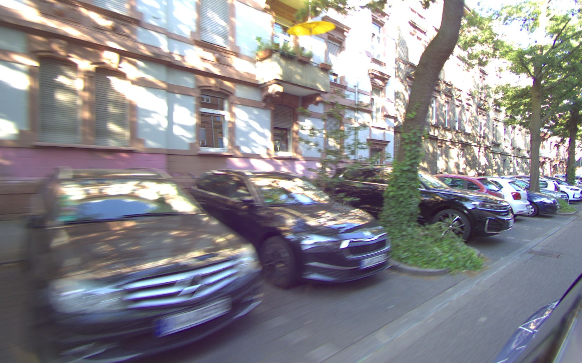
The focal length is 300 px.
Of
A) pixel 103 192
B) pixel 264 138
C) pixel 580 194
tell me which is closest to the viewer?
pixel 103 192

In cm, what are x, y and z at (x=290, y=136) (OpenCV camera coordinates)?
(16, -180, 1356)

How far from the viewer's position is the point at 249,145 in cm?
1185

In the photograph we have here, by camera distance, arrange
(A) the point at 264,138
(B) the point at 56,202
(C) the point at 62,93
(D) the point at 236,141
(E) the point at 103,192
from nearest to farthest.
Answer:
(B) the point at 56,202 < (E) the point at 103,192 < (C) the point at 62,93 < (D) the point at 236,141 < (A) the point at 264,138

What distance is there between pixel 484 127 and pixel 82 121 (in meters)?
33.1

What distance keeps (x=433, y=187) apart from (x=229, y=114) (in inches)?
292

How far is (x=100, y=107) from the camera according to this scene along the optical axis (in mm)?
8593

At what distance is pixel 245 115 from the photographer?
1171 centimetres

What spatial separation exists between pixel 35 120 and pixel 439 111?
23829 mm

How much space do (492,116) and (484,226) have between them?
30.7m

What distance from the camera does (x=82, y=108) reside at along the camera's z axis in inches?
321

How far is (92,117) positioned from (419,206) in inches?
340

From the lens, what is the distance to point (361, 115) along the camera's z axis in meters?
16.3

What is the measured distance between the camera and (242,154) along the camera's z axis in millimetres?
11600

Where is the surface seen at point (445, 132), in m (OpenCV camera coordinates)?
(12.48, -3.44, 23.71)

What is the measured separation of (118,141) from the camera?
8944 mm

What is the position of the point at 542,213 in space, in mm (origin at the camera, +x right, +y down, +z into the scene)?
(10351, 1390, 12204)

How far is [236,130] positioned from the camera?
11.5 metres

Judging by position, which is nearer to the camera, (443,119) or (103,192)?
(103,192)

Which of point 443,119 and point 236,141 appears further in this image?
point 443,119

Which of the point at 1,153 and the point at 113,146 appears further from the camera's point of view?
the point at 113,146

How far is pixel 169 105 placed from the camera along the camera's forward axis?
32.3 feet

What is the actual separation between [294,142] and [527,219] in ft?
29.6
